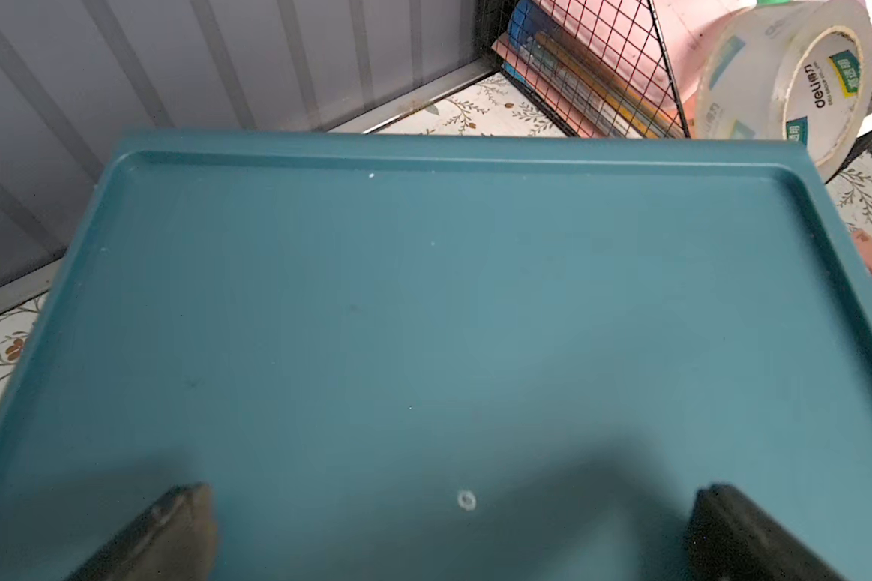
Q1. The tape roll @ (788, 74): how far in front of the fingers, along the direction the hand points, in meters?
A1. Something like 0.231 m.

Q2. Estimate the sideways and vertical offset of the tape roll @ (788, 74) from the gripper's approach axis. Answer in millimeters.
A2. The sideways and vertical offset from the gripper's axis to the tape roll @ (788, 74) is 197 mm right and 29 mm up.

